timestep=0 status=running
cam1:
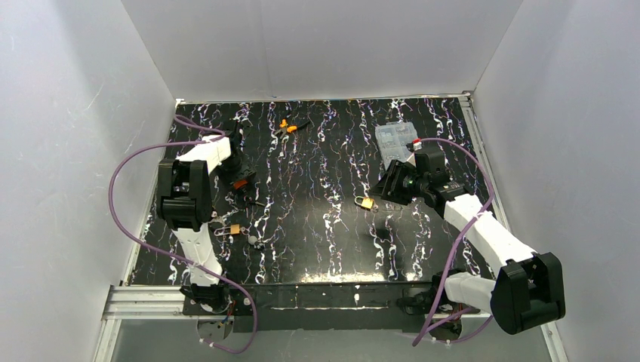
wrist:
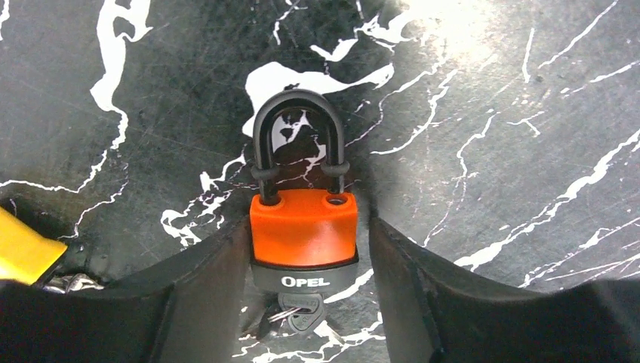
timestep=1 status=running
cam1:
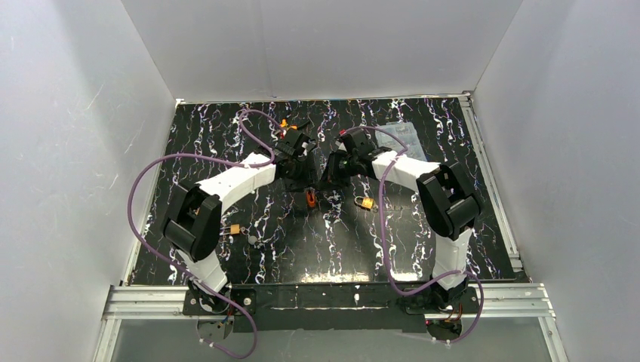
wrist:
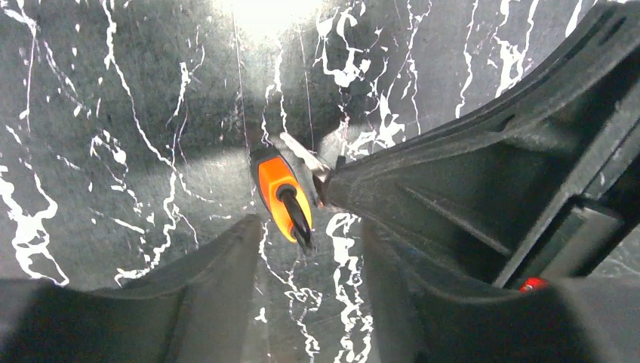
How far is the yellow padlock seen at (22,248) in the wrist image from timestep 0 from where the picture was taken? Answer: About 136 mm.
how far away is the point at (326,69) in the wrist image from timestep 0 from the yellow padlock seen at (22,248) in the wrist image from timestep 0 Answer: About 146 mm.
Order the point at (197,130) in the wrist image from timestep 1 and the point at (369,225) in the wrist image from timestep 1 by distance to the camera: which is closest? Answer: The point at (369,225) in the wrist image from timestep 1.
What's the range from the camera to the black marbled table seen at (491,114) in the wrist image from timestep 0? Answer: About 116 mm.
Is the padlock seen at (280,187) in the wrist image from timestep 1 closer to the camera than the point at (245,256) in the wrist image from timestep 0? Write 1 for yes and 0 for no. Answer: 0
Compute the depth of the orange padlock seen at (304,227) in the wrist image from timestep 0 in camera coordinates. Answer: About 125 mm.
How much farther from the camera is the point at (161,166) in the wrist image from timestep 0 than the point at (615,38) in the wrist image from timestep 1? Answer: 49 mm.
